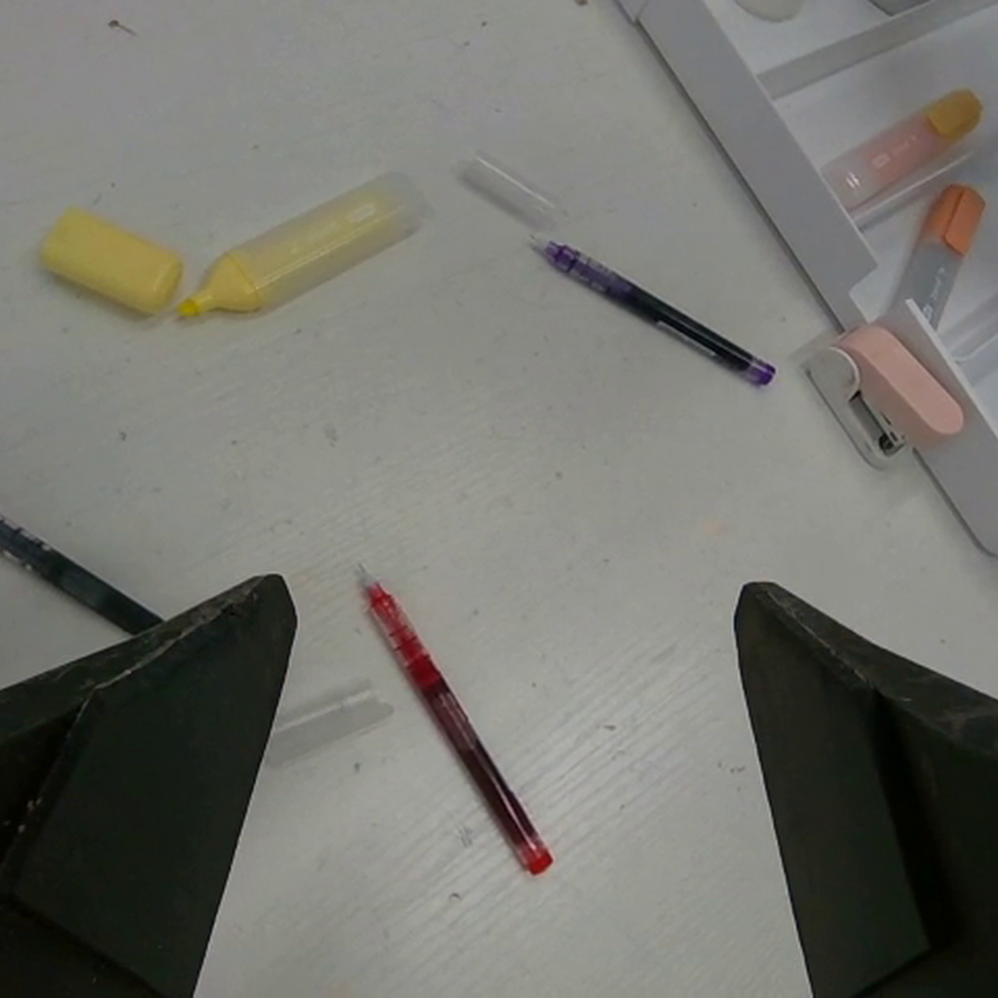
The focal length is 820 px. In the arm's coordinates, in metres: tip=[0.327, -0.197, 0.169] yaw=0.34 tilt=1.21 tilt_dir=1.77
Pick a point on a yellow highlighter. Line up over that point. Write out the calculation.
Yellow highlighter: at (327, 240)
Spot straight below the gripper: (380, 675)
Gap right in the picture ≈ -0.033 m
Gap up in the picture ≈ 0.160 m
Picture right, in the arm's axes = (cos(yaw), sin(yaw)) = (cos(0.34), sin(0.34)) = (0.943, 0.333)
Picture up, in the arm's axes = (-sin(yaw), cos(yaw)) = (-0.333, 0.943)
Move = gap right * picture right + gap up * picture up = -0.033 * (0.943, 0.333) + 0.160 * (-0.333, 0.943) = (-0.084, 0.140) m
Goal = tip + move = (0.327, -0.197) + (-0.084, 0.140) = (0.243, -0.057) m
Length of the move = sqrt((-0.084)^2 + 0.140^2) = 0.163 m
Lined up to begin with (within 0.02 m)? 0.163 >= 0.02, so no
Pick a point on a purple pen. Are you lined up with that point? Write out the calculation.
Purple pen: at (566, 258)
Spot straight below the gripper: (380, 675)
Gap right in the picture ≈ 0.066 m
Gap up in the picture ≈ 0.175 m
Picture right, in the arm's axes = (cos(yaw), sin(yaw)) = (cos(0.34), sin(0.34)) = (0.943, 0.333)
Picture up, in the arm's axes = (-sin(yaw), cos(yaw)) = (-0.333, 0.943)
Move = gap right * picture right + gap up * picture up = 0.066 * (0.943, 0.333) + 0.175 * (-0.333, 0.943) = (0.004, 0.187) m
Goal = tip + move = (0.327, -0.197) + (0.004, 0.187) = (0.331, -0.010) m
Length of the move = sqrt(0.004^2 + 0.187^2) = 0.187 m
Lined up (within 0.02 m)? 0.187 >= 0.02, so no
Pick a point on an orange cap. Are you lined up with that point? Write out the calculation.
Orange cap: at (955, 217)
Spot straight below the gripper: (380, 675)
Gap right in the picture ≈ 0.272 m
Gap up in the picture ≈ 0.235 m
Picture right, in the arm's axes = (cos(yaw), sin(yaw)) = (cos(0.34), sin(0.34)) = (0.943, 0.333)
Picture up, in the arm's axes = (-sin(yaw), cos(yaw)) = (-0.333, 0.943)
Move = gap right * picture right + gap up * picture up = 0.272 * (0.943, 0.333) + 0.235 * (-0.333, 0.943) = (0.178, 0.312) m
Goal = tip + move = (0.327, -0.197) + (0.178, 0.312) = (0.505, 0.115) m
Length of the move = sqrt(0.178^2 + 0.312^2) = 0.359 m
Lined up (within 0.02 m)? 0.359 >= 0.02, so no
